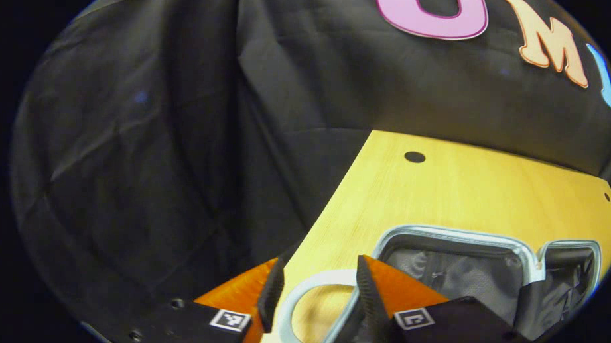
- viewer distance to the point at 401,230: 0.223 m
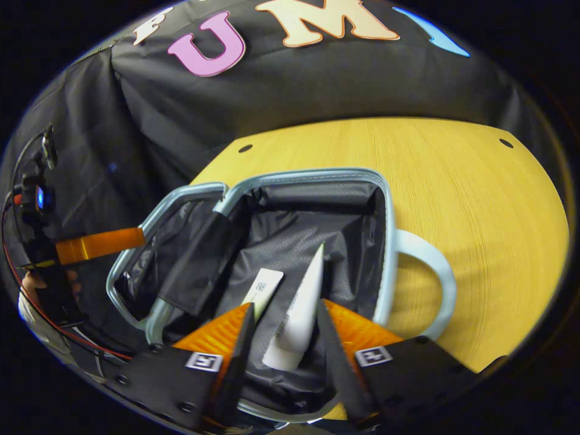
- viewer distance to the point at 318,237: 0.263 m
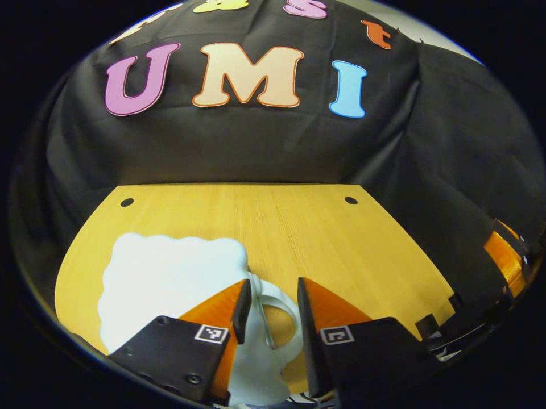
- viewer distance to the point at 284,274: 0.357 m
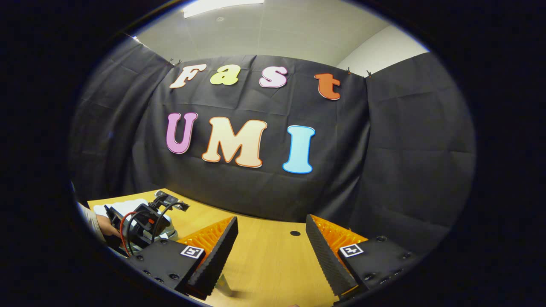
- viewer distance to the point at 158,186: 0.727 m
